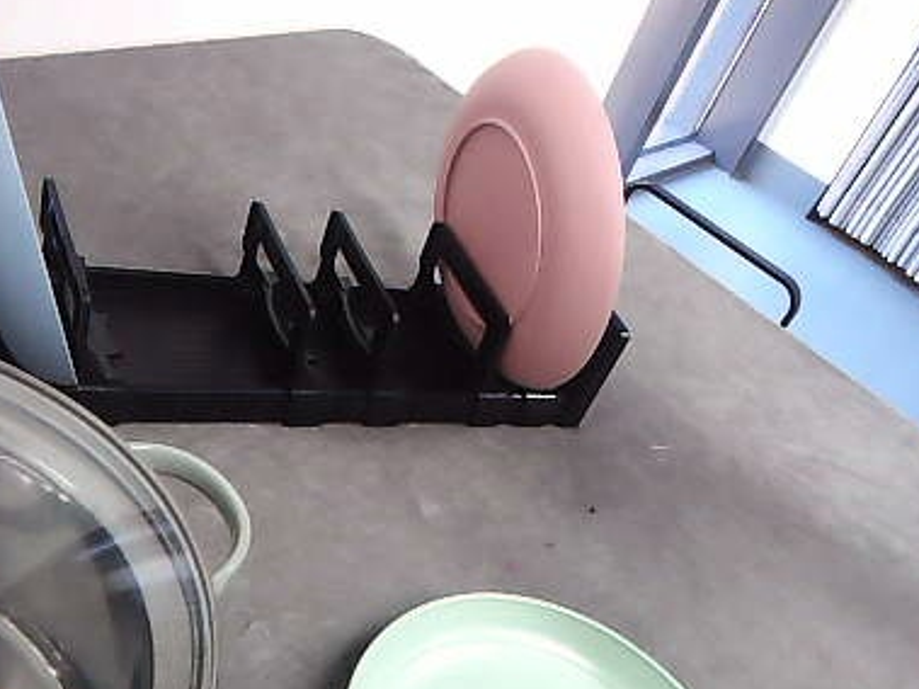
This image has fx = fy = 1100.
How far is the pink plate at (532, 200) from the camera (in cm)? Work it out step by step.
Physical size ≈ 17.2 cm
Edge pixels: (484, 75), (595, 343)
Apparent size = √((595 - 484)² + (343 - 75)²) = 290 px
Distance from the camera = focal length · physical size / apparent size = 1100 · 17.2 / 290 = 65.2 cm
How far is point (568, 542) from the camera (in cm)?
65.4
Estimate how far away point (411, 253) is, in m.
0.834
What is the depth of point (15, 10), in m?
0.817
